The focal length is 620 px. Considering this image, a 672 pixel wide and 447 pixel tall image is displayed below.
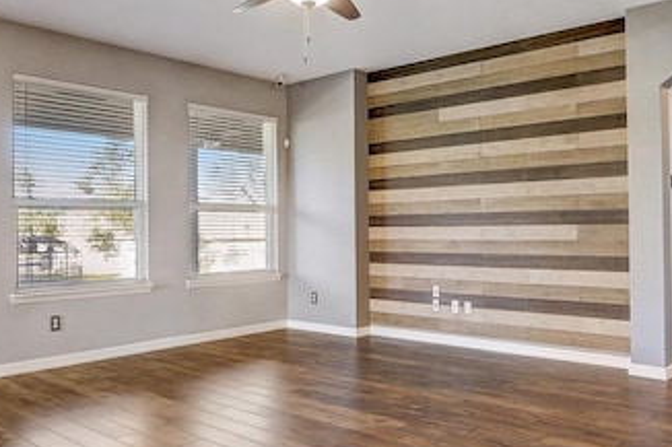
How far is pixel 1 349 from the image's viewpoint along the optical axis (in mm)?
4648

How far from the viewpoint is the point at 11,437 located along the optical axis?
327 centimetres

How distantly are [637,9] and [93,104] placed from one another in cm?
436

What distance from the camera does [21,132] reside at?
4788 mm

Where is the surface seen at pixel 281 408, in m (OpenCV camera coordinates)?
(-0.34, 1.13, 3.76)

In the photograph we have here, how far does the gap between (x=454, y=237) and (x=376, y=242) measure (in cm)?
91

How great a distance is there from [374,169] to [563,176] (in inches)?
77.9

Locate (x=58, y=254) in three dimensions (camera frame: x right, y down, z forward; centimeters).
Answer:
(-227, 25, 503)

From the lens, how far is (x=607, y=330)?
4866 mm

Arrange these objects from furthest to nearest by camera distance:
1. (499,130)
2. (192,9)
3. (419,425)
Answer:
1. (499,130)
2. (192,9)
3. (419,425)

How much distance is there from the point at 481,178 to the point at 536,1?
168 centimetres

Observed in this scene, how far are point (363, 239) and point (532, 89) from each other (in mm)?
2192

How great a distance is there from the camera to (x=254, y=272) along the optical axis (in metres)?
6.55

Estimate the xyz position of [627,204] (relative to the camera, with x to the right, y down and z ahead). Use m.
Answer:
(2.24, -0.14, 4.75)

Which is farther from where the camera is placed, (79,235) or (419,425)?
(79,235)

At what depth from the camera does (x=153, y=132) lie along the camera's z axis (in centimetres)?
561

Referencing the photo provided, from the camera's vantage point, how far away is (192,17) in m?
4.66

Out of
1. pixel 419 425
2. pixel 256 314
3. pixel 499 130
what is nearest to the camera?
pixel 419 425

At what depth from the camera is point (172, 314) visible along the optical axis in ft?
18.8

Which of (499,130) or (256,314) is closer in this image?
(499,130)

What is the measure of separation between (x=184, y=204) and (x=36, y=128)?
1477 millimetres

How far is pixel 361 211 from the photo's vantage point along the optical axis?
6.32 metres

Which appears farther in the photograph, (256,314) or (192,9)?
(256,314)
